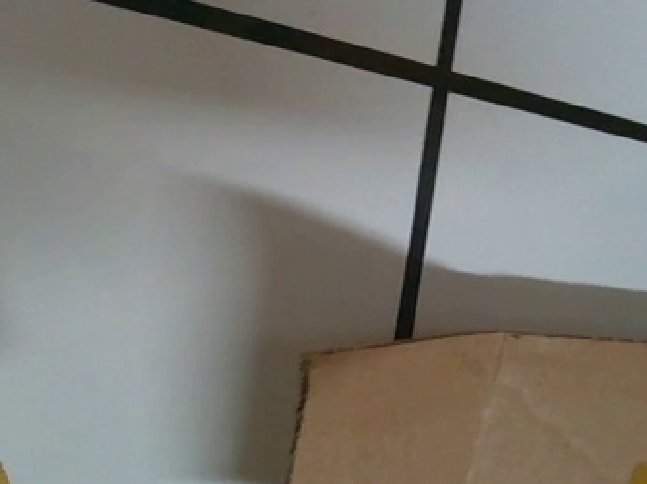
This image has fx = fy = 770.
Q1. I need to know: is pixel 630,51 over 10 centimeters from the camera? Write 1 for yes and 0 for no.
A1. 1

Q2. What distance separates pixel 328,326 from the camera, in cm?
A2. 14 centimeters

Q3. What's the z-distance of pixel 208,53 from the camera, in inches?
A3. 5 inches

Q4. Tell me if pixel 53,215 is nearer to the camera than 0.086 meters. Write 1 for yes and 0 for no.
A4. 0

